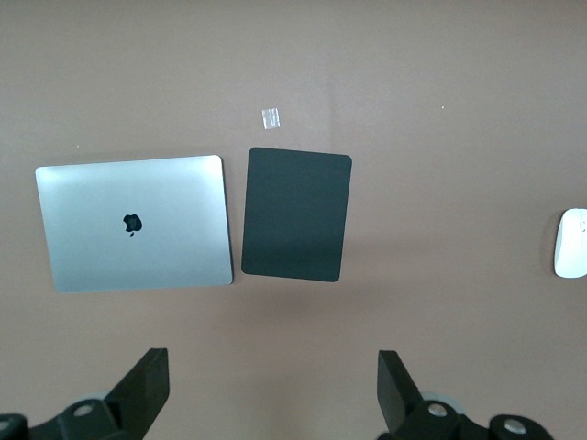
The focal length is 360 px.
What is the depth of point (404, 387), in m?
0.12
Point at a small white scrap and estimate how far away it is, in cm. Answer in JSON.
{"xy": [270, 115], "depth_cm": 55.6}
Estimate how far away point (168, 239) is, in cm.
57.9
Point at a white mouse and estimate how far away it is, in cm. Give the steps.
Position in the image: (571, 238)
Endpoints: (570, 209), (570, 277)
Apparent size = 277 - 209 = 68 px
Real size: about 11.2 cm
Distance = focal length * real size / apparent size = 360 * 11.2 / 68 = 59.3 cm
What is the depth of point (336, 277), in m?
0.59
